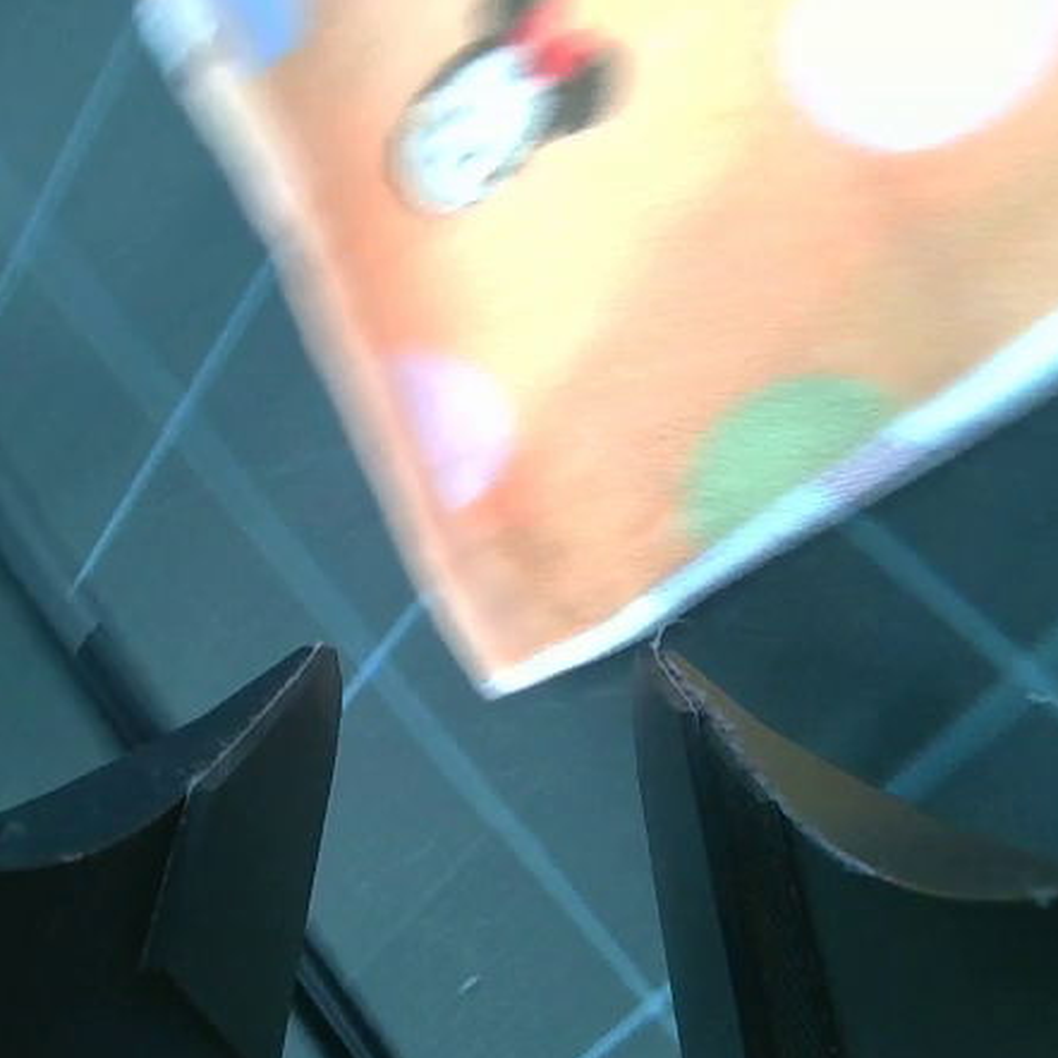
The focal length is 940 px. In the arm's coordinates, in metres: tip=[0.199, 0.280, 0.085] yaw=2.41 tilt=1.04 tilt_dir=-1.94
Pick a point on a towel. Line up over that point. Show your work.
Towel: at (657, 276)
Going straight down, the gripper lands at: (650, 663)
Offset right in the picture ≈ 0.005 m
Offset up in the picture ≈ 0.086 m
Picture right, in the arm's axes = (cos(yaw), sin(yaw)) = (cos(2.41), sin(2.41)) = (-0.744, 0.668)
Picture up, in the arm's axes = (-sin(yaw), cos(yaw)) = (-0.668, -0.744)
Move = offset right × picture right + offset up × picture up = 0.005 × (-0.744, 0.668) + 0.086 × (-0.668, -0.744) = (-0.061, -0.061) m
Target = tip + move = (0.199, 0.280) + (-0.061, -0.061) = (0.138, 0.219) m
Length of the move = √((-0.061)² + (-0.061)²) = 0.086 m
Already lined up (within 0.02 m)? 0.086 ≥ 0.02, so no
